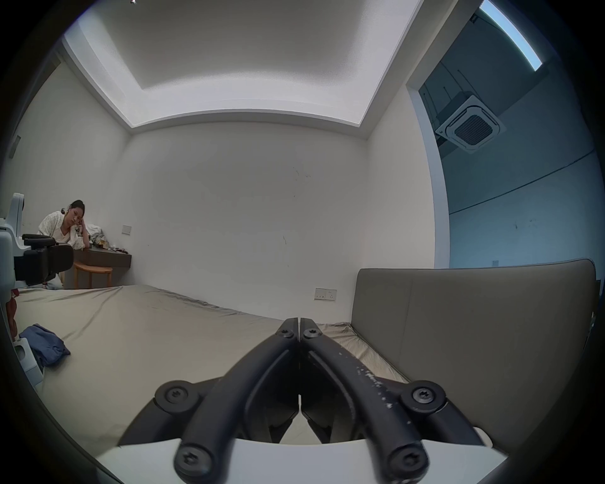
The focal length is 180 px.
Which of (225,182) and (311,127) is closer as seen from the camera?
(225,182)

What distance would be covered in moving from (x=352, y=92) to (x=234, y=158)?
1.334 meters

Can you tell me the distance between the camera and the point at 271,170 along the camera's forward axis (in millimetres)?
1546

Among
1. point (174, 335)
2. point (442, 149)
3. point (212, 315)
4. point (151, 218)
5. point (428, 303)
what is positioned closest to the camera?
point (428, 303)

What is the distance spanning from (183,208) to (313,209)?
4.016 ft

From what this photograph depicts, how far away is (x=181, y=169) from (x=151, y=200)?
0.468 metres

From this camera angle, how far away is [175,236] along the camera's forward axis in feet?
4.574

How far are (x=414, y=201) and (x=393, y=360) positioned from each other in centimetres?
84.4

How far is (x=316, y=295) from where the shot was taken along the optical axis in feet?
4.692

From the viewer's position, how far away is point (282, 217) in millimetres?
1494

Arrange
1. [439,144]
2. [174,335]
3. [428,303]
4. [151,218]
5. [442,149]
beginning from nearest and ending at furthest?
[428,303] < [174,335] < [151,218] < [439,144] < [442,149]

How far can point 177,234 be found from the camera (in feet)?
4.591

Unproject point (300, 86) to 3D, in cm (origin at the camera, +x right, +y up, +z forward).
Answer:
(-1.9, 152.9, 132.4)

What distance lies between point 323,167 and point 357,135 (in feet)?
1.958

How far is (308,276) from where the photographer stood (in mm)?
1446

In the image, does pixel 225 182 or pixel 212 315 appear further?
pixel 225 182

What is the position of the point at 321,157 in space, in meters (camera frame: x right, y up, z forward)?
(0.179, 0.826, 1.603)

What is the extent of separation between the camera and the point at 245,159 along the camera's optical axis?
154.3cm

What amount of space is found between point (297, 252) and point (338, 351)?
4.585 feet

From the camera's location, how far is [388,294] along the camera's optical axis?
2.906ft

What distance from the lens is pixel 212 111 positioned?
1447mm

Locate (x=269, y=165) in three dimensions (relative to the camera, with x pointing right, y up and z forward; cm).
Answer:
(-31.2, 71.8, 155.1)

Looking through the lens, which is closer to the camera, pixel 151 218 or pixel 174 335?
pixel 174 335
